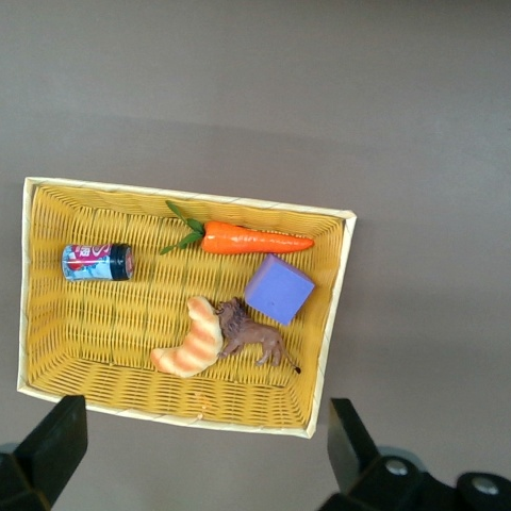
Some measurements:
In the end effector frame, the vertical misalignment between the approach axis and the bottle is 15mm up.
Depth-wise, along the approach, the bottle lies in front of the fingers by 346mm.
The left/right gap between the gripper fingers and the bottle measures 144mm left.
